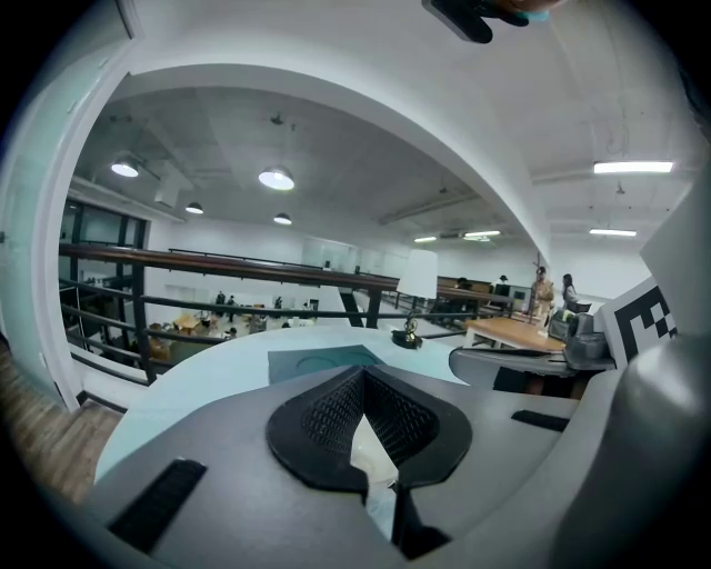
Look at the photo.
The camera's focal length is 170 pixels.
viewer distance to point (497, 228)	425.9 centimeters
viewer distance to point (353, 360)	34.7 centimeters
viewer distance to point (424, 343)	67.2 centimeters
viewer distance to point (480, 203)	359.3 centimeters
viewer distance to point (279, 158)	290.9 centimeters
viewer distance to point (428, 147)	109.5 centimeters
